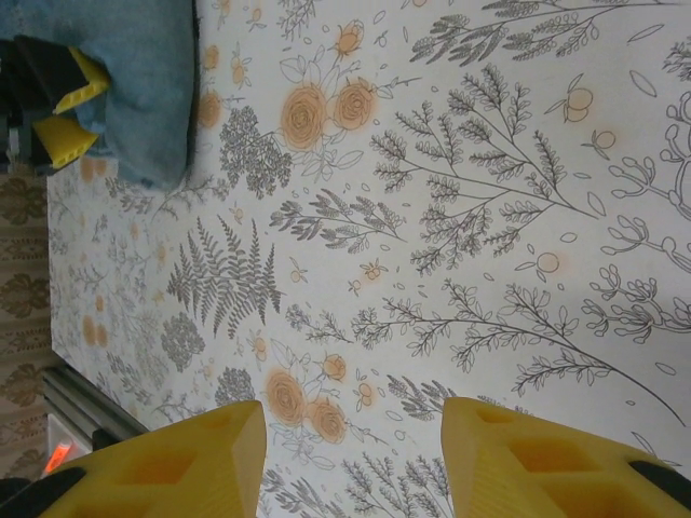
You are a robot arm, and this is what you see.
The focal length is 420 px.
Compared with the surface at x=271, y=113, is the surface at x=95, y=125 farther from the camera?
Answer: Yep.
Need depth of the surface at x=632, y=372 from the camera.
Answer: Approximately 6.6 inches.
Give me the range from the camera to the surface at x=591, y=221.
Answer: Approximately 6.8 inches.
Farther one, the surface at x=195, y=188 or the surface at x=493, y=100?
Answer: The surface at x=195, y=188.
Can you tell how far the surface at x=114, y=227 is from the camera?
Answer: Approximately 18.0 inches.
